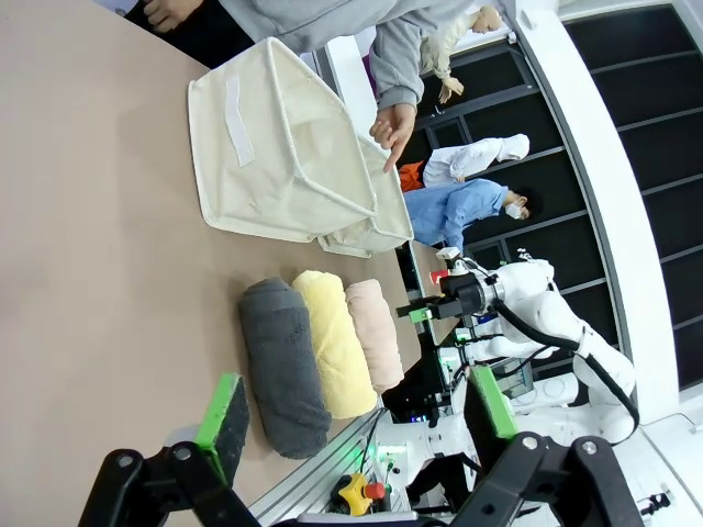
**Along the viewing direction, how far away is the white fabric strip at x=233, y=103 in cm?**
44.4 centimetres

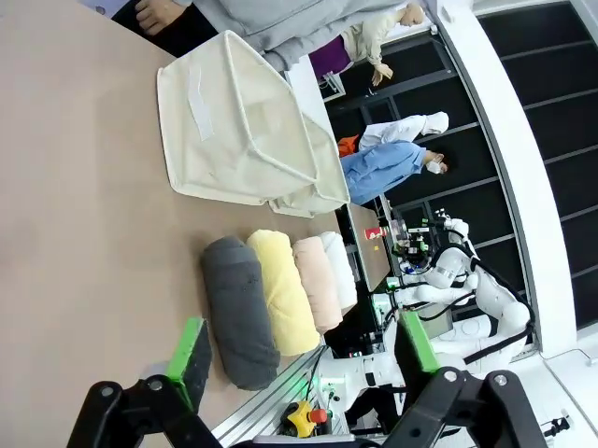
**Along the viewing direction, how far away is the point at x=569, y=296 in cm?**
310.6 centimetres

